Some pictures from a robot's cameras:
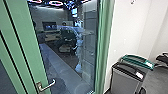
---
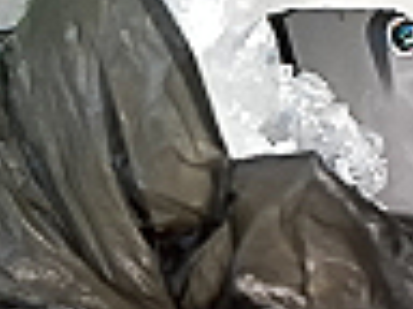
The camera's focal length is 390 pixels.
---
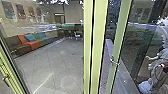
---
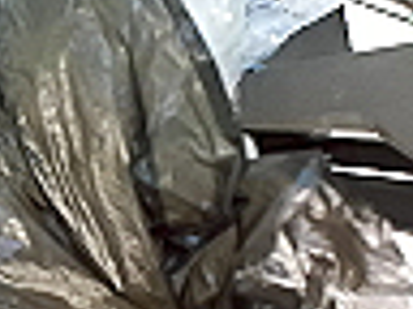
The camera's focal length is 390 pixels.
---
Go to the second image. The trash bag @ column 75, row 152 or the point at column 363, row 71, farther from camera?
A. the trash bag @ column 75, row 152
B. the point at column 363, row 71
B
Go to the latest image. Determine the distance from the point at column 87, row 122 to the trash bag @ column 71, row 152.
12 mm
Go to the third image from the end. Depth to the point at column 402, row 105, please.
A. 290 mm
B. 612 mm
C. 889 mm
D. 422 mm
B
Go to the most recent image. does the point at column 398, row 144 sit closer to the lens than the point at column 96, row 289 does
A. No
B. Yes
A
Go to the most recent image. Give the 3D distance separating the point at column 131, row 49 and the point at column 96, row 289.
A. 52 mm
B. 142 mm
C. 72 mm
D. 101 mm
C
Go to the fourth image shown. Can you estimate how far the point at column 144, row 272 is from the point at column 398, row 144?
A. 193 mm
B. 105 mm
B
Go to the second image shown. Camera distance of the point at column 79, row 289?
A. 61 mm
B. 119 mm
B
